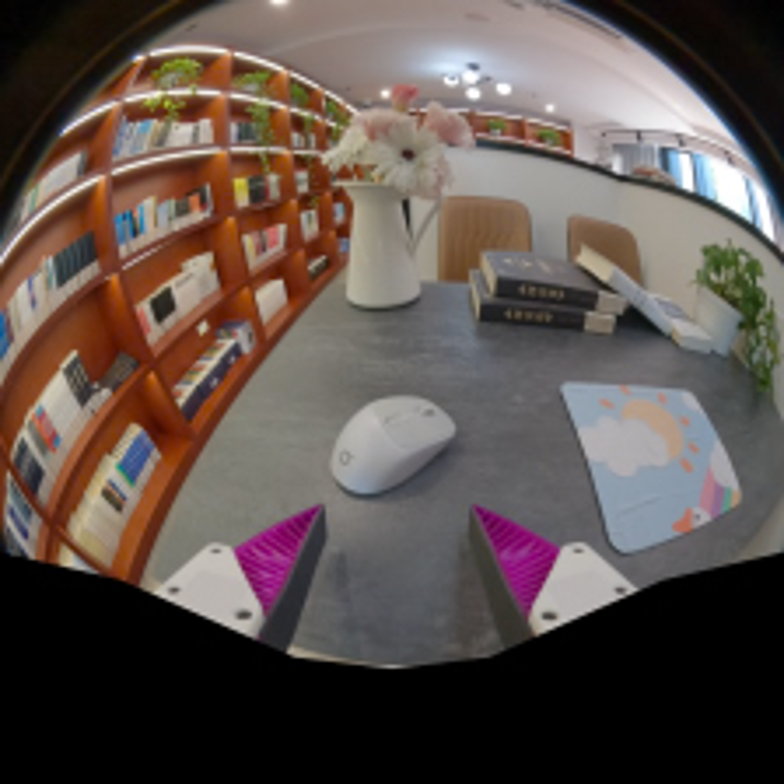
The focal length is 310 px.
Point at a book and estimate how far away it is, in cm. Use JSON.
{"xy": [509, 274], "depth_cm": 40.9}
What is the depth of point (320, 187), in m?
2.484
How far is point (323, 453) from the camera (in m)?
0.259
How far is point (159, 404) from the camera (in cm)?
106.5
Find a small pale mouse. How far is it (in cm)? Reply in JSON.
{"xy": [386, 439], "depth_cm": 22.0}
